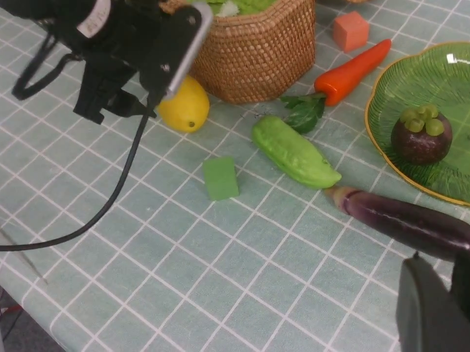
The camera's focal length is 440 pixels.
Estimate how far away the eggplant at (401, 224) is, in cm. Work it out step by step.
Actual span ≈ 3.9 cm
Edges: (396, 240), (410, 203)
Span in the image = √((410 - 396)² + (240 - 203)²) = 40 px
Depth = focal length · actual span / span in the image = 440 · 3.9 / 40 = 42.9 cm
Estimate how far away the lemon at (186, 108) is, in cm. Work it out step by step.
Actual span ≈ 6.3 cm
Edges: (169, 126), (204, 90)
Span in the image = √((204 - 169)² + (126 - 90)²) = 50 px
Depth = focal length · actual span / span in the image = 440 · 6.3 / 50 = 55.4 cm
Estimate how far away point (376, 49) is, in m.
0.601
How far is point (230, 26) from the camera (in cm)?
49.8
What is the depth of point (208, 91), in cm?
60.8
